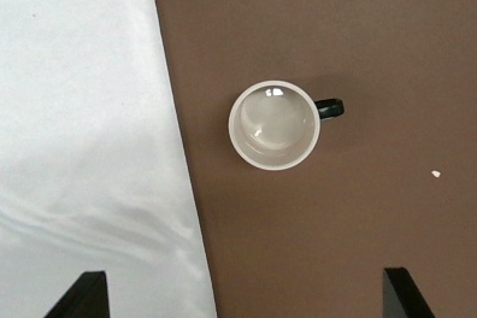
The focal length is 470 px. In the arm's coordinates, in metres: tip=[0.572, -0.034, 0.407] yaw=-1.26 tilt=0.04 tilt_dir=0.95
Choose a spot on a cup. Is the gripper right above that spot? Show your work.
Cup: at (276, 119)
Where the gripper would land: (273, 127)
Error right in the picture ~ 0.004 m
Error up in the picture ~ 0.009 m
Picture right, in the arm's axes = (cos(yaw), sin(yaw)) = (cos(-1.26), sin(-1.26)) = (0.306, -0.952)
Picture up, in the arm's axes = (-sin(yaw), cos(yaw)) = (0.952, 0.306)
Move = error right * picture right + error up * picture up = 0.004 * (0.306, -0.952) + 0.009 * (0.952, 0.306) = (0.010, -0.001) m
New position = tip + move = (0.572, -0.034) + (0.010, -0.001) = (0.582, -0.035) m
Distance to move = sqrt(0.010**2 + (-0.001)**2) = 0.010 m
Lined up (within 0.02 m)? 0.010 < 0.02, so yes
